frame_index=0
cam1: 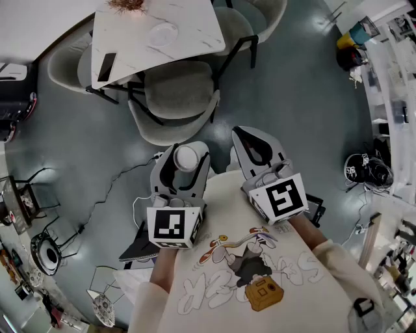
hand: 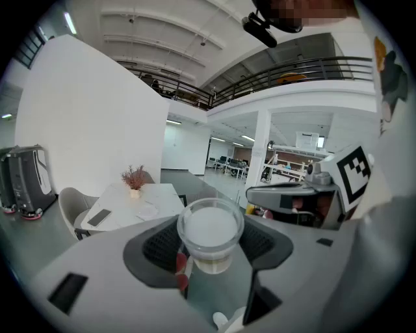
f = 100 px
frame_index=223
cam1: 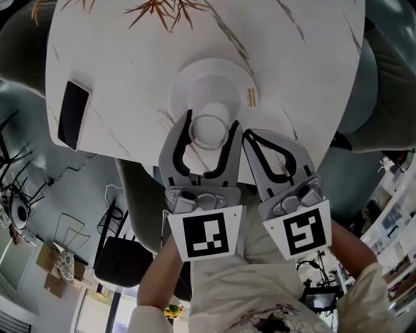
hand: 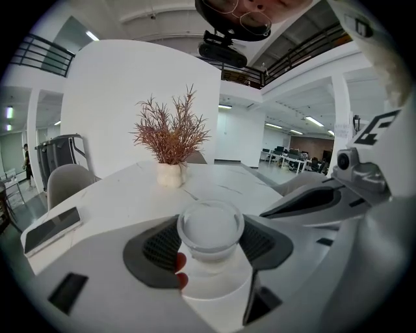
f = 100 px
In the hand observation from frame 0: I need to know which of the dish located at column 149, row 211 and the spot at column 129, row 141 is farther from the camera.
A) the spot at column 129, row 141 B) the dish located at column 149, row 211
A)

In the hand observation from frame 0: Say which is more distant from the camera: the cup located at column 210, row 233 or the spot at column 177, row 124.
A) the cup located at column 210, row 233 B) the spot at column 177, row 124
B)

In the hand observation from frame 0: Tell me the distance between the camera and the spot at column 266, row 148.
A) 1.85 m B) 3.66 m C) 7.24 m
A)

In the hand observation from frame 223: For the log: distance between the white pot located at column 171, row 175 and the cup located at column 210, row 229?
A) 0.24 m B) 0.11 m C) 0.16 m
A)

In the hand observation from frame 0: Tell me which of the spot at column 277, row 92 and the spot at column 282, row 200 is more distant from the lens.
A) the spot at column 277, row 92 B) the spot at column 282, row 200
A)

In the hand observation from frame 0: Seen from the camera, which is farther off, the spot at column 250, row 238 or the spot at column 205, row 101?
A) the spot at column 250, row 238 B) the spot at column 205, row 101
B)

